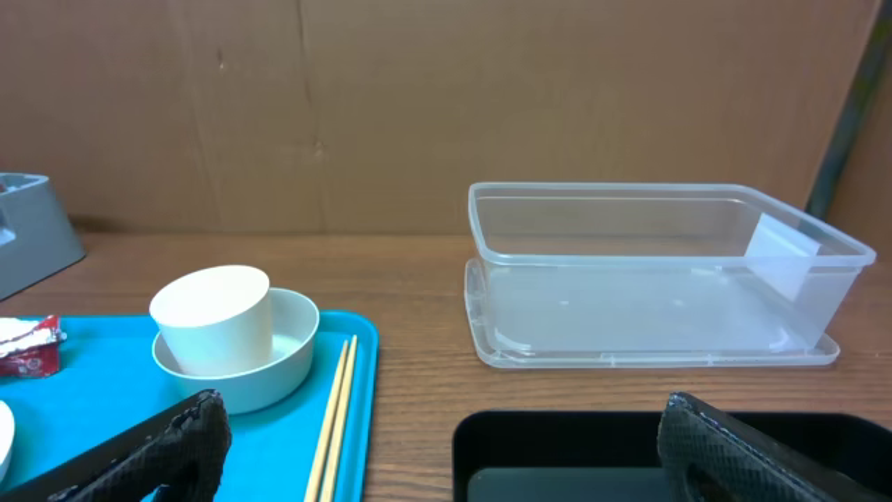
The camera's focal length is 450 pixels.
**If a crop mistakenly cut the part of the teal tray at (78, 406) out of the photo, which half was kept, left or right?**
Right

**With the camera's rightward direction counted as positive, is the sideways correction the gripper needs to line up with the white cup negative or positive?**
Negative

**Would the white cup be in the half of this photo touching the neighbouring image if the neighbour went on the right?**
No

**Between the small white bowl at (252, 389) and the image centre, which has the larger pixel x-coordinate, the centre or the object?**
The centre

